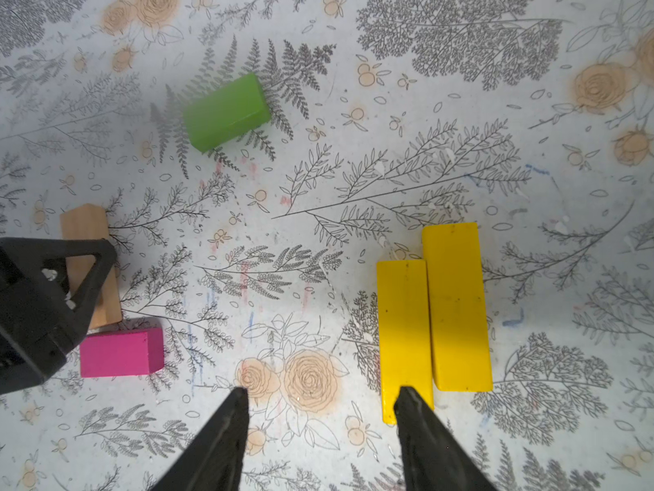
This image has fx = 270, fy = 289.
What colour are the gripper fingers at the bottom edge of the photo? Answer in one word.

Black

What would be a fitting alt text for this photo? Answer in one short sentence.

Several coloured blocks lie on a pale surface with a botanical pattern, near black gripper parts.

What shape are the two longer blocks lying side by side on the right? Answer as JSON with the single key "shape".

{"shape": "rectangular"}

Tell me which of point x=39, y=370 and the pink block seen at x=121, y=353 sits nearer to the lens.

point x=39, y=370

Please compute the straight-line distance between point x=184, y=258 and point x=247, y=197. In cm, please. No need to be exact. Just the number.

7

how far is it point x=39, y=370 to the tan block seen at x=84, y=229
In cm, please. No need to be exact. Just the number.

11

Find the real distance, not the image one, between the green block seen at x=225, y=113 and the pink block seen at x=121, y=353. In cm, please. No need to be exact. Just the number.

18

